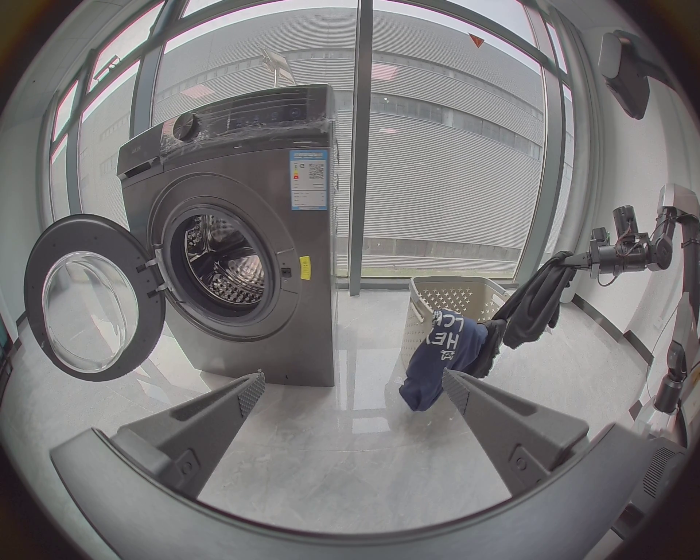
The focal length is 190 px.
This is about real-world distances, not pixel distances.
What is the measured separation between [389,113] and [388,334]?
118.7cm

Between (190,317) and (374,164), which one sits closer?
(190,317)

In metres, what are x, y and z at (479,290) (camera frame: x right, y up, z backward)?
(0.544, -0.044, -0.696)

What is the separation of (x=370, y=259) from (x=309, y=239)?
92.8 cm

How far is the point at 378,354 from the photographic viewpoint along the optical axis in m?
0.78

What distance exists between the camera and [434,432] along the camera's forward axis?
0.47 m

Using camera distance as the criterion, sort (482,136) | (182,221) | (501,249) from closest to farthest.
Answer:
(182,221), (482,136), (501,249)

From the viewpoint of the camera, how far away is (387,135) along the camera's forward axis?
0.89 m

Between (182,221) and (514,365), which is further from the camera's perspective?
(514,365)

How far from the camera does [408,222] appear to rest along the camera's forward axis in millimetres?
1153

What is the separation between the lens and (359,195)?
2.997 ft

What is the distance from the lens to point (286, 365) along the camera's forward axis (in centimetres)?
55.6

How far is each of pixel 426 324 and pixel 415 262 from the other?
2.775ft

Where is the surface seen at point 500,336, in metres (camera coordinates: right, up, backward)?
(0.457, -0.174, -0.465)

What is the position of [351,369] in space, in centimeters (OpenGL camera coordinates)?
(0.8, -35.9, -70.8)

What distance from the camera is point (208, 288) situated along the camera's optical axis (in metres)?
0.52

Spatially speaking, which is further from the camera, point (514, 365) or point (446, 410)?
point (514, 365)

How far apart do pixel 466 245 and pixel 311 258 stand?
128.3cm

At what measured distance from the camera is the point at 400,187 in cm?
104.3

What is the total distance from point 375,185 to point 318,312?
35.02 inches

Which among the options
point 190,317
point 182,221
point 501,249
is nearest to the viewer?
point 182,221

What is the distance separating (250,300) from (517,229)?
1.84 m

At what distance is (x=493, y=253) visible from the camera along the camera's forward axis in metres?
1.28
